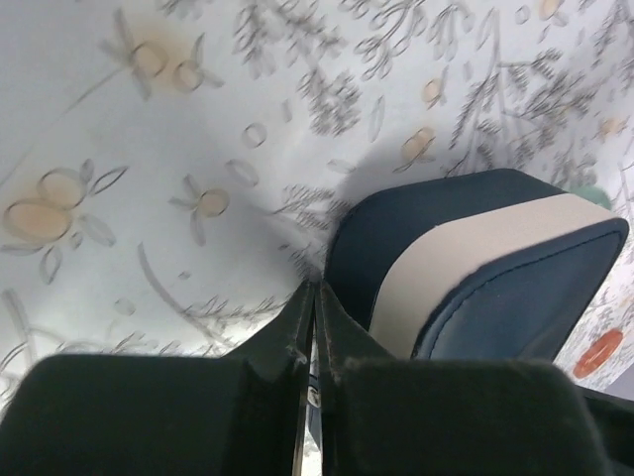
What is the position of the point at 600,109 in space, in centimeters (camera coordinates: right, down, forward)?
(13.7, -6.5, 18.5)

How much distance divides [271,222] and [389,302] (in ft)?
0.147

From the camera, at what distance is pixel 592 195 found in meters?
0.231

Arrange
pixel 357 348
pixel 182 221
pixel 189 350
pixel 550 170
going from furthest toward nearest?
pixel 550 170
pixel 189 350
pixel 182 221
pixel 357 348

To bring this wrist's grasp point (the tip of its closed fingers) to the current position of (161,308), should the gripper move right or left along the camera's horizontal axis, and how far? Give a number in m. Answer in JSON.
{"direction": "left", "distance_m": 0.046}

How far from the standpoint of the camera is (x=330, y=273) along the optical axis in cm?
14.3

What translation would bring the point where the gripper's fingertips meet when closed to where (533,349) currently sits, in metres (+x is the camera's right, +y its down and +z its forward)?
(0.093, 0.025, 0.009)

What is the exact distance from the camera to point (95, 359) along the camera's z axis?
3.5 centimetres

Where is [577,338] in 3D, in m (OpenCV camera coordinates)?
(0.266, 0.098, 0.392)

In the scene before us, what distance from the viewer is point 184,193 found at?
0.105 m

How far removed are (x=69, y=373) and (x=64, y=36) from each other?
0.073 metres

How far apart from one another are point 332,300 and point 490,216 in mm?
59

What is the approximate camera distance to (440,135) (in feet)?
0.460

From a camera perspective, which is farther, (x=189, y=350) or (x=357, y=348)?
(x=189, y=350)

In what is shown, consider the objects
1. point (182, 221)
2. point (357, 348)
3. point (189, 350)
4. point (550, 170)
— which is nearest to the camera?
point (357, 348)

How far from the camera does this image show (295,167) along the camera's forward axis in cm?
11.7

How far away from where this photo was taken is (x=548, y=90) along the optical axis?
0.157 meters

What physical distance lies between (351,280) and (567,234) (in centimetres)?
7.0

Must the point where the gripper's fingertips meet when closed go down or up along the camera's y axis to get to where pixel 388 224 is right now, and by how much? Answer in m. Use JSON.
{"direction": "up", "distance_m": 0.025}

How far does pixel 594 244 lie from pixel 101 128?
15.4 centimetres

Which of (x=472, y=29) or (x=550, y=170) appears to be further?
(x=550, y=170)

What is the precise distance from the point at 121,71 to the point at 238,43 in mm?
27

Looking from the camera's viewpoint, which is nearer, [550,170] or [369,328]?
[369,328]

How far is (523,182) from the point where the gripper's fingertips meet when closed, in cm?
9.5

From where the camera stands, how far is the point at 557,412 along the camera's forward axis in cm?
3.2

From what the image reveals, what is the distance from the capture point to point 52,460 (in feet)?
0.097

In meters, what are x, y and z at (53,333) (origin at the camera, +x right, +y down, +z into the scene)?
(-0.075, 0.026, 0.108)
